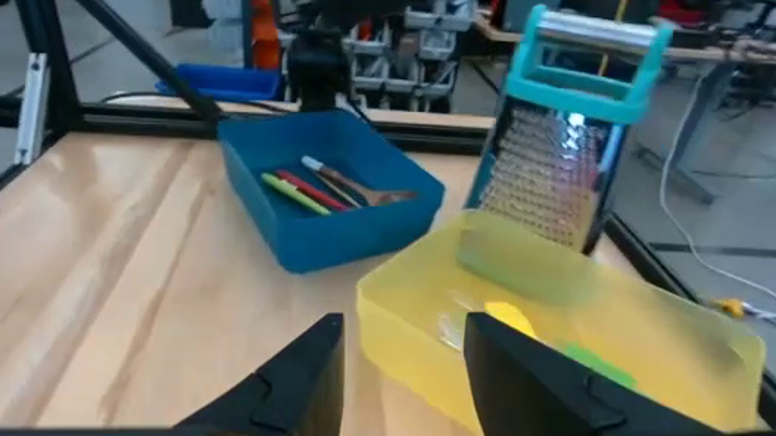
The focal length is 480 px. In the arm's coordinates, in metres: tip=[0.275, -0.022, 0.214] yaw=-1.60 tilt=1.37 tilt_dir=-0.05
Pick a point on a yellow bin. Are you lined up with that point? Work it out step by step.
Yellow bin: pixel (681, 352)
Going straight down, the gripper lands: below the image
Offset right in the image ≈ 0.260 m
Offset up in the image ≈ 0.192 m
Image right, in the arm's axes = (cos(yaw), sin(yaw)) = (cos(-1.60), sin(-1.60)) = (-0.029, -1.000)
Image up, in the arm's axes = (-sin(yaw), cos(yaw)) = (1.000, -0.029)
Move = offset right × image right + offset up × image up = 0.260 × (-0.029, -1.000) + 0.192 × (1.000, -0.029) = (0.184, -0.266) m
Goal = tip + move = (0.275, -0.022) + (0.184, -0.266) = (0.459, -0.288) m
Length of the move = √(0.184² + (-0.266)²) = 0.323 m
Lined up (within 0.02 m)? 0.323 ≥ 0.02, so no
